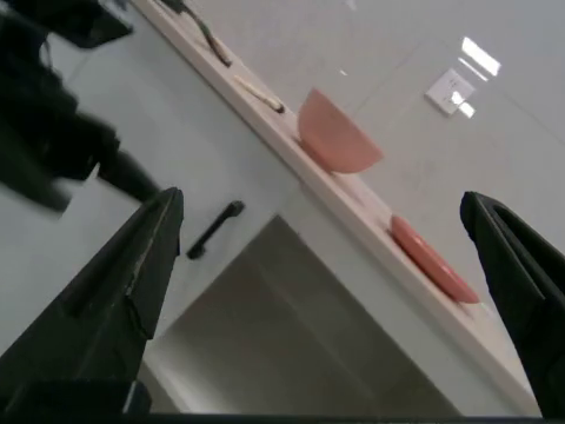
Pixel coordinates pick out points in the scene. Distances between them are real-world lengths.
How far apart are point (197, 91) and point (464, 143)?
688mm

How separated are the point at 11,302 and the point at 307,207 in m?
0.527

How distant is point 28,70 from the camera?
0.232 m

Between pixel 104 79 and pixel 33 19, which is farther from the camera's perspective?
pixel 104 79

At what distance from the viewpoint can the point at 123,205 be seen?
559mm

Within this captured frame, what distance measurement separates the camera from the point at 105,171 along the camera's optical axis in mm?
266

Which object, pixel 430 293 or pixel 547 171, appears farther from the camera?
pixel 547 171

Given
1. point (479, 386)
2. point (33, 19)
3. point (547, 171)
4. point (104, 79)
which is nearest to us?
point (33, 19)

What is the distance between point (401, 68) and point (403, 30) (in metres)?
0.102

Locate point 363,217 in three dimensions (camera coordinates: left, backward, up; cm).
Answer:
(-9.2, -43.3, -0.6)

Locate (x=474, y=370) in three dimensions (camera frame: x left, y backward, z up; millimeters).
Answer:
(-196, -382, -161)

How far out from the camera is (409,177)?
96.8 cm

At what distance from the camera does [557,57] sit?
84.8 centimetres

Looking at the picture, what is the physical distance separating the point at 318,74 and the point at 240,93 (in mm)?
640

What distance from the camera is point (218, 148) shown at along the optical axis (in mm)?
503

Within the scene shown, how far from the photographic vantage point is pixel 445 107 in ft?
3.080

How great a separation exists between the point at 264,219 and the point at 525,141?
0.726m

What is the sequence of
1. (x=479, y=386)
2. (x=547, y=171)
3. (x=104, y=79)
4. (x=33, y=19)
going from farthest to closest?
(x=547, y=171), (x=104, y=79), (x=479, y=386), (x=33, y=19)

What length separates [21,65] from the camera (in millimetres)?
230

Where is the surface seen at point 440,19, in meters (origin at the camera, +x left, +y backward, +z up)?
(-0.400, -0.948, 0.485)

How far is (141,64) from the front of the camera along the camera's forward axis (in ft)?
1.813

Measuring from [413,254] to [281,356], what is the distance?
46.8 centimetres

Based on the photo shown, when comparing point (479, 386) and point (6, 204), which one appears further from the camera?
point (6, 204)
